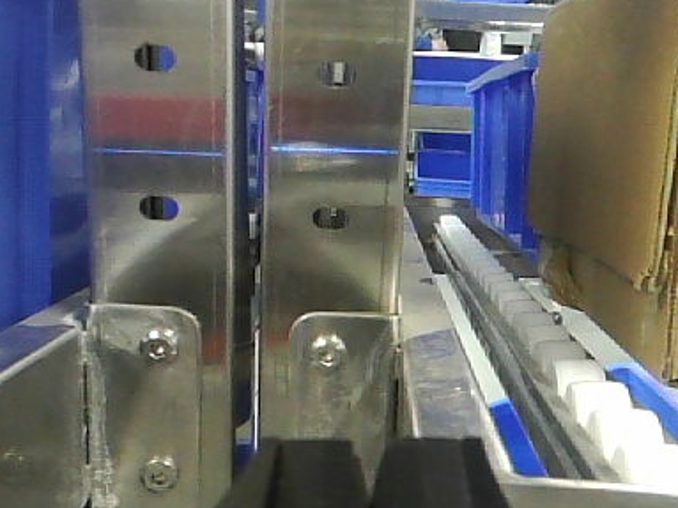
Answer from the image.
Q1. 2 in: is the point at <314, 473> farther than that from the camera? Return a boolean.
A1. True

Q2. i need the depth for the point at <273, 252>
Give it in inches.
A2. Maybe 11.5 in.

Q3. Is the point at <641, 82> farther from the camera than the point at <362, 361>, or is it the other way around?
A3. The farther one is the point at <641, 82>.

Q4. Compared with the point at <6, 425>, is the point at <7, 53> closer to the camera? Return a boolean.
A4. False

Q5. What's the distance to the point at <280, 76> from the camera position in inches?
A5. Roughly 10.7 in from the viewpoint.

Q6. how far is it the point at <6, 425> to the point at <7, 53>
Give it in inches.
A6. approx 5.1 in

